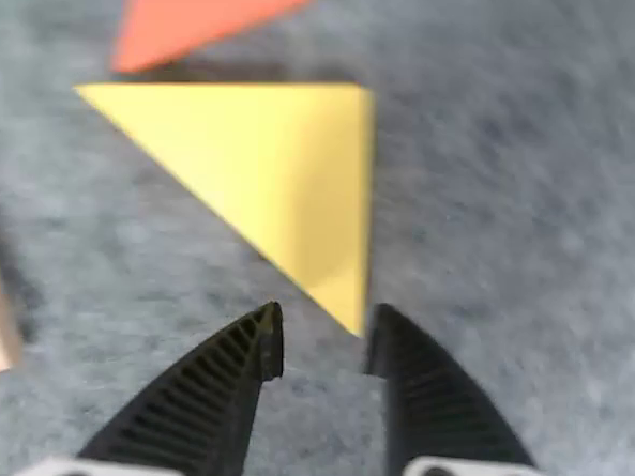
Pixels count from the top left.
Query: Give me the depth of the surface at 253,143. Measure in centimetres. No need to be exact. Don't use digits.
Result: Thirteen centimetres.
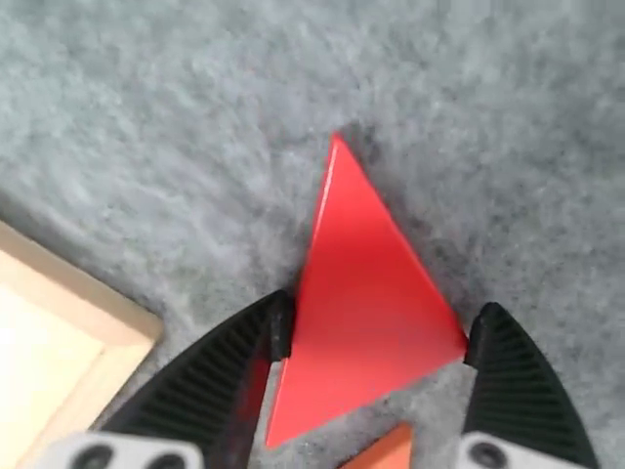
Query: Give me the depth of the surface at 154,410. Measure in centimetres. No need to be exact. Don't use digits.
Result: Eight centimetres.
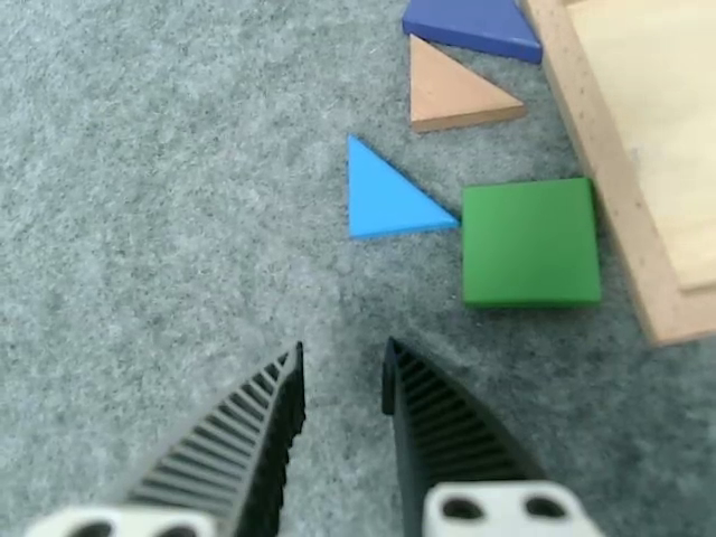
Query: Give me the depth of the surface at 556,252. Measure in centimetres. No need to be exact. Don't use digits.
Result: Thirteen centimetres.
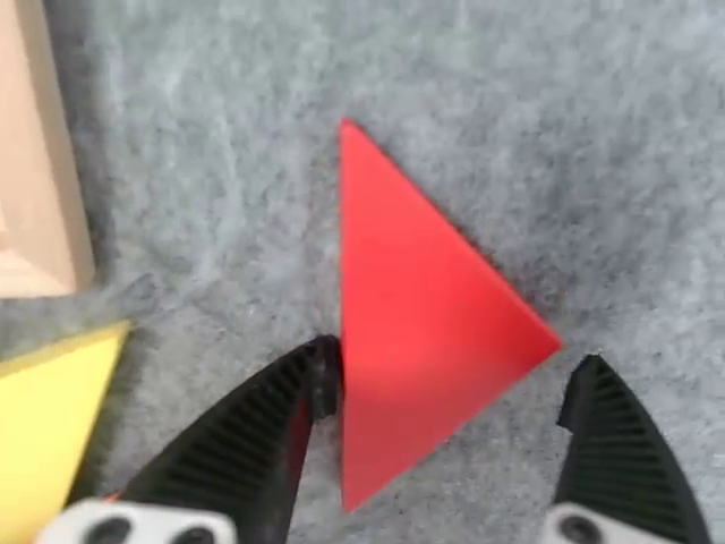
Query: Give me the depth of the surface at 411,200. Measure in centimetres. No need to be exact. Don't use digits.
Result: Ten centimetres.
